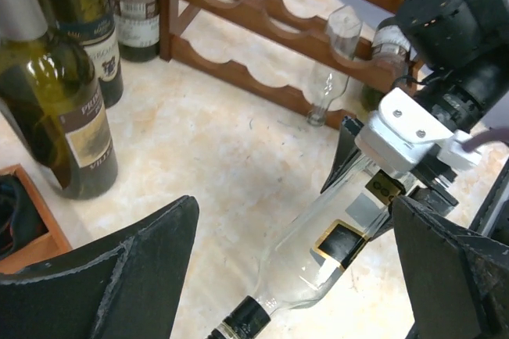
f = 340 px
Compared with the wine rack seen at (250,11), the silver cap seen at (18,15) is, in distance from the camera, closer.
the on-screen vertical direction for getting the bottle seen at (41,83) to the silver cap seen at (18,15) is up
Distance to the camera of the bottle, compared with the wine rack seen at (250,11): closer.
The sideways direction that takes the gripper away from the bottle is right.
